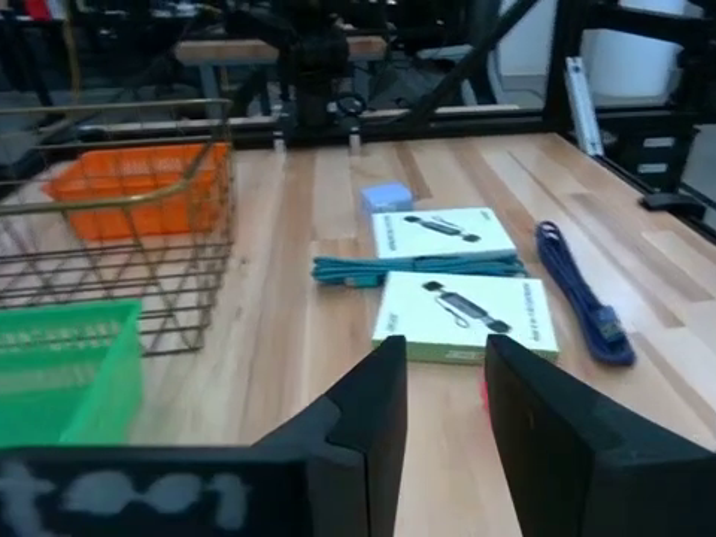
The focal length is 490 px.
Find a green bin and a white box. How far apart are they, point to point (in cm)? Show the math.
Green bin: pixel (35, 367), depth ≈ 27.8 cm
White box: pixel (445, 311), depth ≈ 33.0 cm
Gap across the image ≈ 24.4 cm
Depth gap = 33.0 - 27.8 = 5.2 cm
Straight-line distance = sqrt(gap across the image^2 + depth gap^2) = sqrt(24.4^2 + 5.2^2) = 24.9 cm
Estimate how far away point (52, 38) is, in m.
3.923
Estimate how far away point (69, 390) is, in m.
0.285
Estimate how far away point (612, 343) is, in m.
0.304
